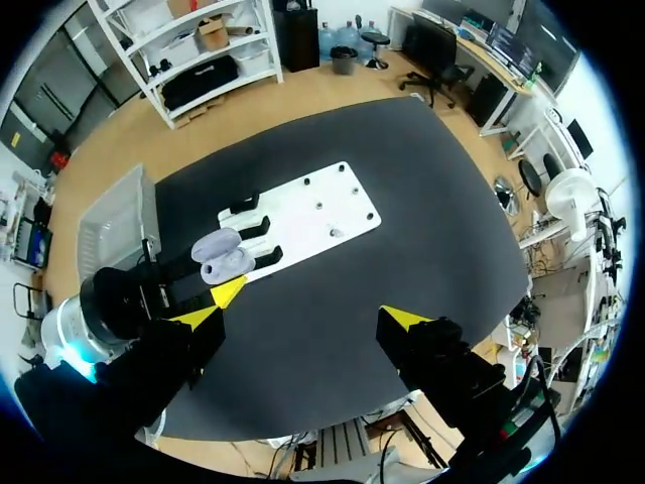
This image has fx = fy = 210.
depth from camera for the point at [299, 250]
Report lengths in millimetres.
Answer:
390 millimetres
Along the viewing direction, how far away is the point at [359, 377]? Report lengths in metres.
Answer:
0.319 metres
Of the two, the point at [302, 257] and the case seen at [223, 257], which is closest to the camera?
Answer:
The case seen at [223, 257]
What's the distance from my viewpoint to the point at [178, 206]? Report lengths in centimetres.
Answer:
44.5 centimetres
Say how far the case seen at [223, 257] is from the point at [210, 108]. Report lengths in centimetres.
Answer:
208.5 centimetres
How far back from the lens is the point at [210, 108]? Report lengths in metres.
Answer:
1.619 metres
